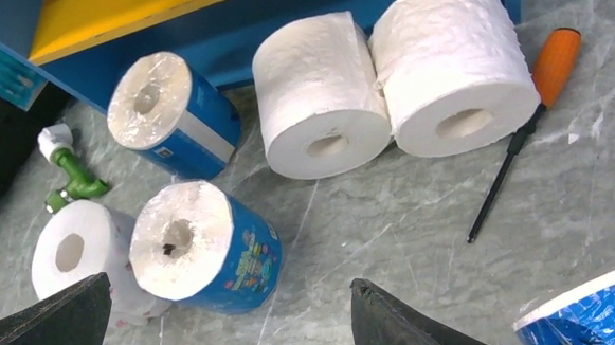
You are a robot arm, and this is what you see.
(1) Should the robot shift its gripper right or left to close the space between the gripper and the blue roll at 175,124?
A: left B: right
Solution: A
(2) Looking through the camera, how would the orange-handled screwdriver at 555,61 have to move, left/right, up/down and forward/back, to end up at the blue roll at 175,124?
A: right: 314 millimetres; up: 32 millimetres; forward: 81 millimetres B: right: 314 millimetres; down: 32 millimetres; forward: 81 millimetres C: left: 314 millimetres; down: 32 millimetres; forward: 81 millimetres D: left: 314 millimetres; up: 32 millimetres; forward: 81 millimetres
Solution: C
